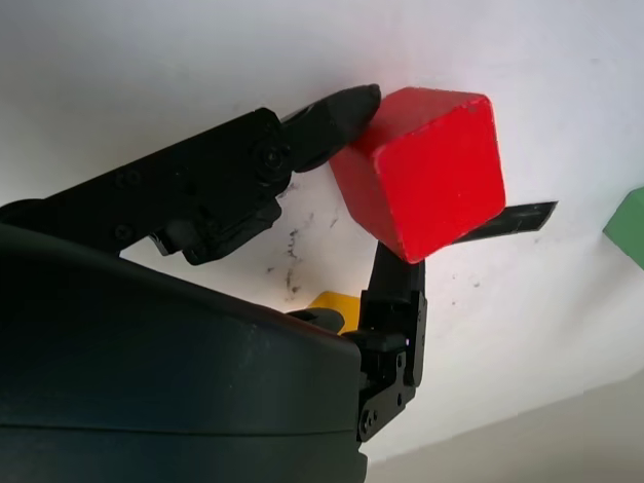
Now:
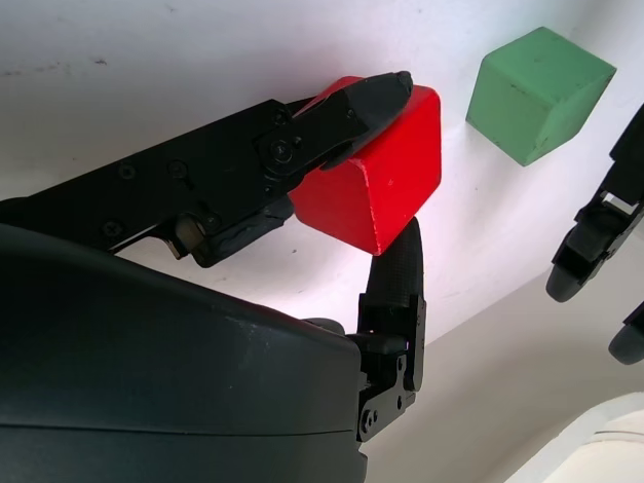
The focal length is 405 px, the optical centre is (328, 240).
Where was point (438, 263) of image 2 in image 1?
[540, 340]
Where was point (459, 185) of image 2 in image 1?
[582, 277]
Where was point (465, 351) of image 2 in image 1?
[529, 444]
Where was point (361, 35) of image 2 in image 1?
[560, 169]
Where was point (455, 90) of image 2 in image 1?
[604, 208]
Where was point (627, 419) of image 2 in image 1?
out of view
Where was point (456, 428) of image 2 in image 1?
out of view
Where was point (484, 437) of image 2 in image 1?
out of view
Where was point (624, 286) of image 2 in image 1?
out of view
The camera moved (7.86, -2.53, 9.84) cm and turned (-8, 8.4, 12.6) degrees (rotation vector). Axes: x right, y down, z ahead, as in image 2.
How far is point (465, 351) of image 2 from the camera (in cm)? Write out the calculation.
Same point in image 1: (529, 444)
Lens distortion: small
Corrected for the turn = (529, 444) rotated by (8, -8.4, -12.6) degrees = (481, 331)
Shift in y = 331 − 351 = -20 px
Pixels from centre = 331 − 240 = 91 px
Depth = (focal length × move down − pixels from centre × move ahead) ÷ shift = (405 × (-2.53) − 91 × 9.84) ÷ (-20) = (-1024.65 − 895.44) ÷ (-20) = -1920.09 ÷ (-20) = 96.0 cm
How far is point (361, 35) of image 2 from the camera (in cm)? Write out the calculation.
Same point in image 1: (560, 169)
Lens distortion: small
Corrected for the turn = (560, 169) rotated by (8, -8.4, -12.6) degrees = (469, 74)
Shift in x = 469 − 361 = 108 px
Pixels from centre = 469 − 328 = 141 px
Depth = (focal length × move right − pixels from centre × move ahead) ÷ shift = (405 × 7.86 − 141 × 9.84) ÷ 108 = (3183.3 − 1387.44) ÷ 108 = 1795.86 ÷ 108 = 16.6 cm
